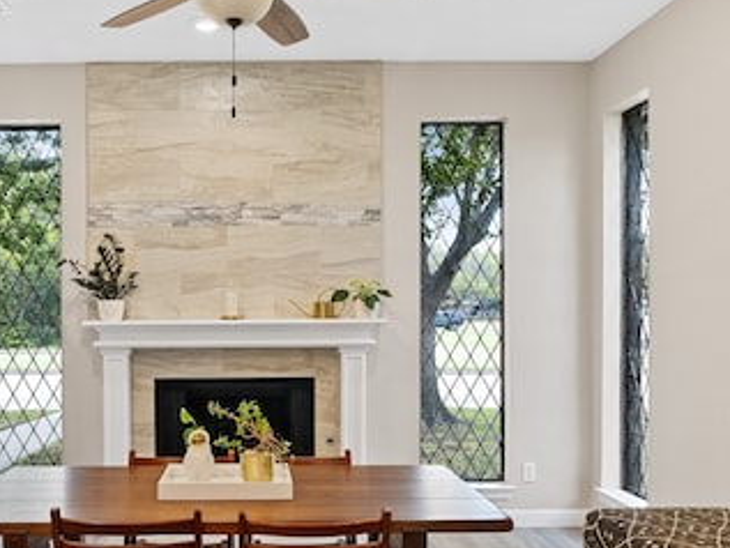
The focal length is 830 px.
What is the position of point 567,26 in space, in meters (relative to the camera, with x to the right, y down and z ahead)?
(1.04, -1.29, 4.61)

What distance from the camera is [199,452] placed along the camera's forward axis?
272 centimetres

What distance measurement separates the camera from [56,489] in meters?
2.71

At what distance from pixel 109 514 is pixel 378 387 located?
111 inches

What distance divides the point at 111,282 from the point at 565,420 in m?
2.85

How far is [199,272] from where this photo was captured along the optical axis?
194 inches

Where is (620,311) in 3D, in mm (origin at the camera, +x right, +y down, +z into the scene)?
(1470, 229, 5129)

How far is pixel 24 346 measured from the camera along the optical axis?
4.89 metres

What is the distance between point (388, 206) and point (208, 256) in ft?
3.69

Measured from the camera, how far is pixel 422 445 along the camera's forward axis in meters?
5.15

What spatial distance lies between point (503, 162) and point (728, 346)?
6.25 feet

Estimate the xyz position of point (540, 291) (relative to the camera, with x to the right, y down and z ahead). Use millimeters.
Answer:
(1031, 110, 5211)

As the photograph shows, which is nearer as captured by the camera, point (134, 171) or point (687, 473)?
point (687, 473)

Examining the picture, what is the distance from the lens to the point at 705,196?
402cm

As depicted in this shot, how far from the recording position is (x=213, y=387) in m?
4.90

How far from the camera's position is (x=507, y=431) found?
5.18 meters

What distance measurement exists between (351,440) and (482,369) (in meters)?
0.96

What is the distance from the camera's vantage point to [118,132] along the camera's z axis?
193 inches

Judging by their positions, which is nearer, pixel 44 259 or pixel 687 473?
pixel 687 473

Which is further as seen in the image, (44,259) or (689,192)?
(44,259)

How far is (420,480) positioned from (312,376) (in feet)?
6.75
